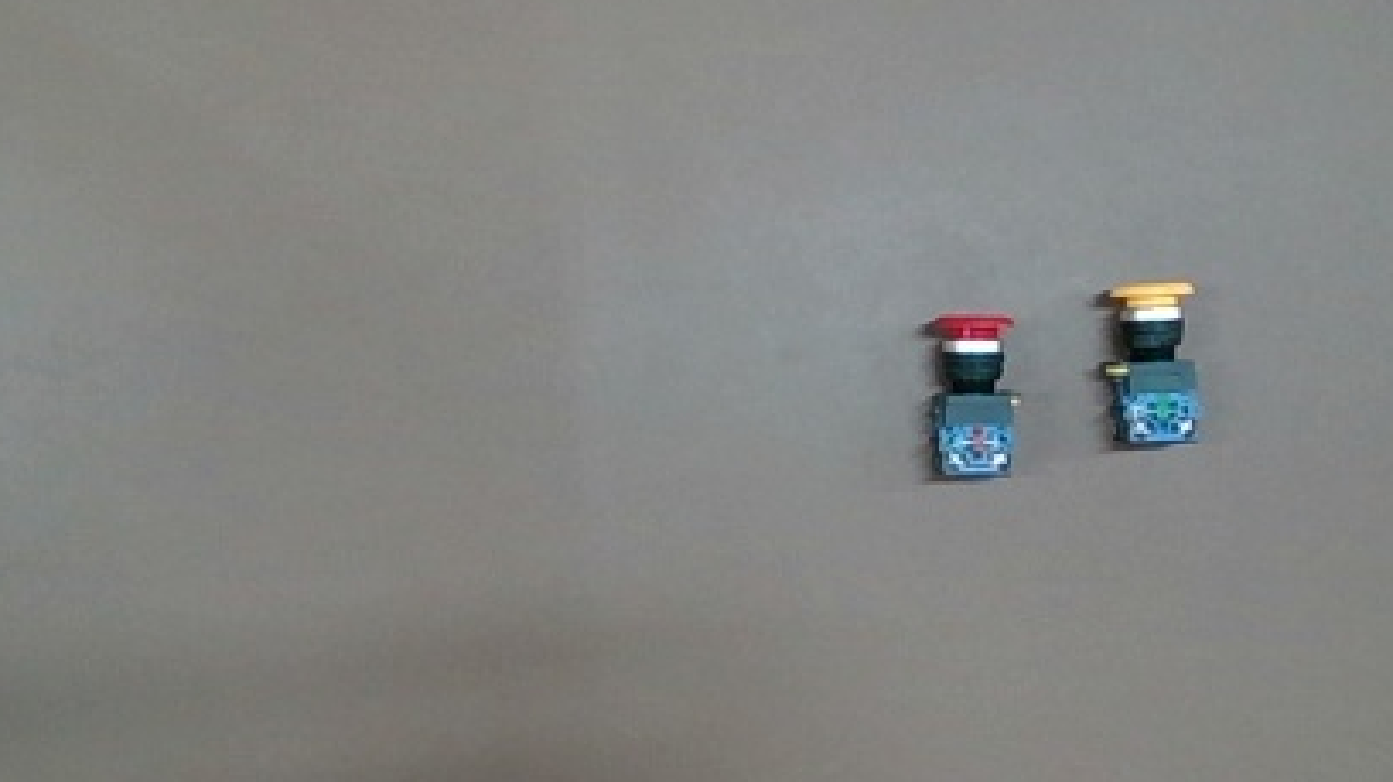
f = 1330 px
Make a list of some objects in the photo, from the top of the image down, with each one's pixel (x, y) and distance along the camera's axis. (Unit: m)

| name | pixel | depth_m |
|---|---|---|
| small blue black device | [1155, 394] | 0.624 |
| small blue black device | [971, 418] | 0.625 |

